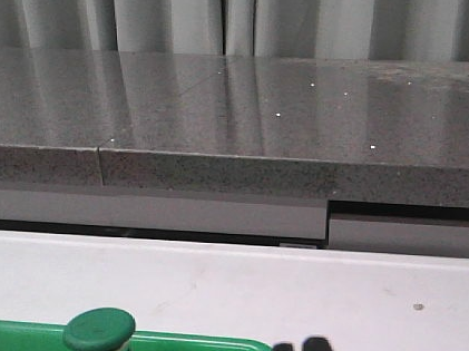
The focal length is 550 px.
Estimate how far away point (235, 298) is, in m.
0.48
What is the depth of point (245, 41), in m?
1.06
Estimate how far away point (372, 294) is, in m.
0.48
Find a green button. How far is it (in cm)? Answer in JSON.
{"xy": [99, 331], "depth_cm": 30.3}
